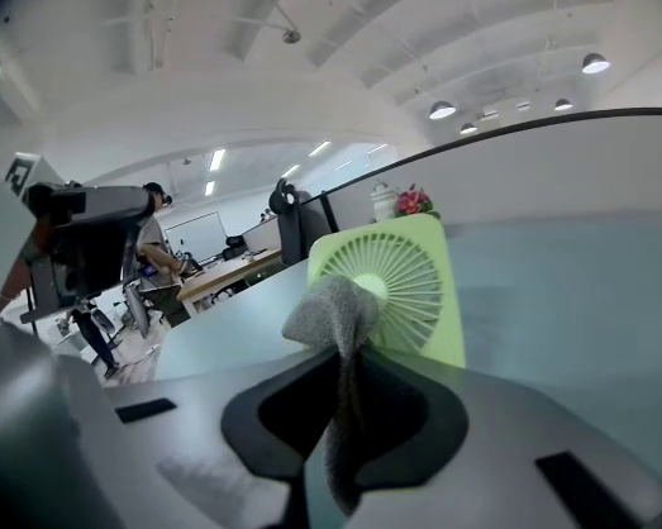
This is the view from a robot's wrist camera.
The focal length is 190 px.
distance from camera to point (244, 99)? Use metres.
About 1.995 metres from the camera.
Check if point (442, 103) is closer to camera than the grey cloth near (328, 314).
no
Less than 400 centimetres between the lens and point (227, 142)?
yes
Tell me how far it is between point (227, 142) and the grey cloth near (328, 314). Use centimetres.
274.3 centimetres or so.
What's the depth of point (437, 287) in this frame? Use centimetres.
Its depth is about 12.1 centimetres.
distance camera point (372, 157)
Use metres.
Its depth is about 4.843 metres.
